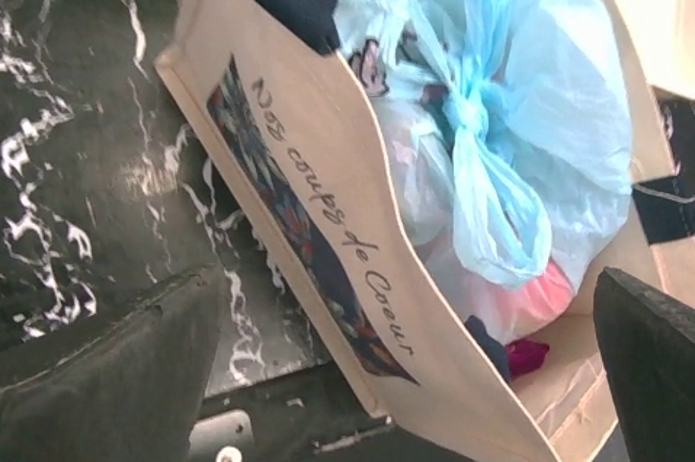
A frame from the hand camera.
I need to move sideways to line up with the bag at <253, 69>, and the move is 8 centimeters to the left.
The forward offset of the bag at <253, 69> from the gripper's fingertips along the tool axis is 18 centimeters.
